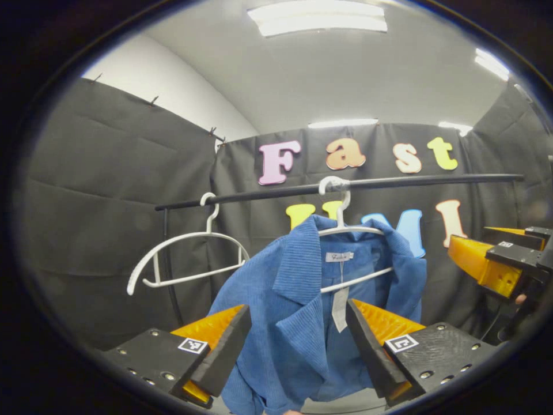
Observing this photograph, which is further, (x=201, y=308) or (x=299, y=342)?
(x=201, y=308)

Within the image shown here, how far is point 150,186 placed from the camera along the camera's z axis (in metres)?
0.88

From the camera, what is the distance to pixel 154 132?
921 mm

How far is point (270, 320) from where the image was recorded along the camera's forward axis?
20.6 centimetres

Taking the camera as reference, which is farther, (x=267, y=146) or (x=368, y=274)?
(x=267, y=146)

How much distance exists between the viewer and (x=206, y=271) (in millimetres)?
1072

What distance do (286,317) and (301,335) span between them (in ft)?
0.12

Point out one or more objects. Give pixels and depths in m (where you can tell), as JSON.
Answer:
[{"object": "blue corduroy shirt", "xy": [297, 311], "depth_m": 0.202}, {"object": "black rail", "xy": [344, 187], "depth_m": 0.301}, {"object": "empty white hanger", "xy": [185, 253]}]

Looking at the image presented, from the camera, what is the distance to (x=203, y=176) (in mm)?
1284

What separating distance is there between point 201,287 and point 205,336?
1083 mm

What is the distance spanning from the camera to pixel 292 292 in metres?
0.21

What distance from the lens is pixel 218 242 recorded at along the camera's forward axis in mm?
1111

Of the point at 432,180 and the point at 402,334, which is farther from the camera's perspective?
the point at 432,180

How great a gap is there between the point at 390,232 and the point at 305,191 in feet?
0.59

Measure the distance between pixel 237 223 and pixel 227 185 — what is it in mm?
336

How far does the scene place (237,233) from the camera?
1.09 metres

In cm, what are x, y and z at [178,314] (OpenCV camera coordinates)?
(-32.9, 38.4, 43.6)

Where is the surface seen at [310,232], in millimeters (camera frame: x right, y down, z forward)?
(45, 38, 241)
